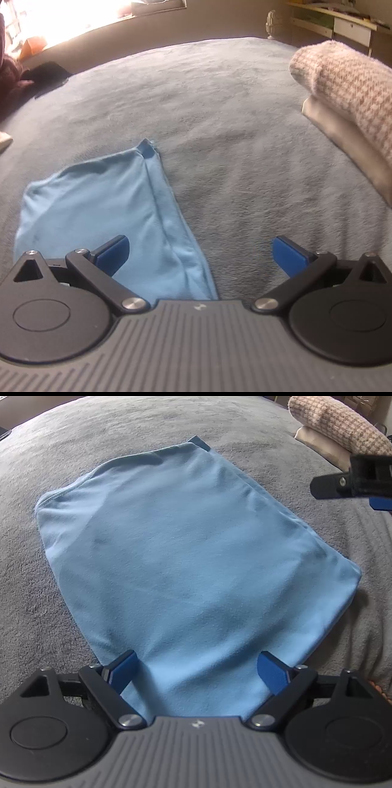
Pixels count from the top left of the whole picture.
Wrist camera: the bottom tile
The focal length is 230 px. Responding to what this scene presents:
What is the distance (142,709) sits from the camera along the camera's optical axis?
0.416 feet

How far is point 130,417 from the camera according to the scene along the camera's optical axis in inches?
13.54

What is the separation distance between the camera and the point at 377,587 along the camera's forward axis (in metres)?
0.20

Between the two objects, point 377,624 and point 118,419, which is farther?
point 118,419

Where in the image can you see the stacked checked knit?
(337,425)

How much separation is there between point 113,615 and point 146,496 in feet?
0.40

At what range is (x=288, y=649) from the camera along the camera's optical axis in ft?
0.50

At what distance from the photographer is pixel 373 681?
0.17 metres

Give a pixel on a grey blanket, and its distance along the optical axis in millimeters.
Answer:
(256,435), 333 millimeters

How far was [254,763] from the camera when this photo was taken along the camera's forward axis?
42 mm

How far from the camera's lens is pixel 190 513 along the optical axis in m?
0.20

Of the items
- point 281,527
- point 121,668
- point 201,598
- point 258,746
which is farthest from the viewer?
point 281,527

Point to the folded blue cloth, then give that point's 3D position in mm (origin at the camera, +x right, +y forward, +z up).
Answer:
(183, 564), at (-10, 171, 21)

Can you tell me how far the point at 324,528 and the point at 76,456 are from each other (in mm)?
359

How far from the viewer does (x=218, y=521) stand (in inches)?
7.69

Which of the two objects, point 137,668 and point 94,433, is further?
point 94,433

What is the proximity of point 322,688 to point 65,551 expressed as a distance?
200 mm

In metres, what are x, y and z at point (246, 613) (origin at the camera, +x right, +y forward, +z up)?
(0.036, 0.157, -0.015)

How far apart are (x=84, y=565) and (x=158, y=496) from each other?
96 mm

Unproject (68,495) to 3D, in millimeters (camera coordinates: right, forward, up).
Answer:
(-135, 196, 104)
